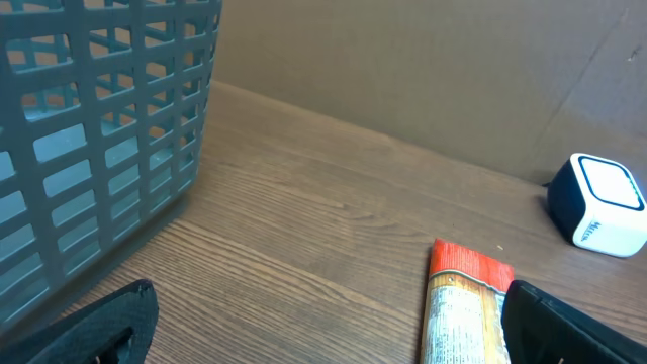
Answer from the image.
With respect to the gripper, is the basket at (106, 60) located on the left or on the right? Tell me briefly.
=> Left, no doubt.
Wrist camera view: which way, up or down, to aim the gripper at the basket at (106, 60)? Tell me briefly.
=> Up, as the camera sees it.
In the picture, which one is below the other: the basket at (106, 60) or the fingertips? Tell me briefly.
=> The fingertips appear below the basket at (106, 60) in the picture.
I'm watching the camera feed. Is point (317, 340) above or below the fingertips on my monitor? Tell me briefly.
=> Point (317, 340) appears below the fingertips in the image.
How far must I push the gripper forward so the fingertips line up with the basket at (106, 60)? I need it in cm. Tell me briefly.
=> 11.2 cm in the pointing direction.
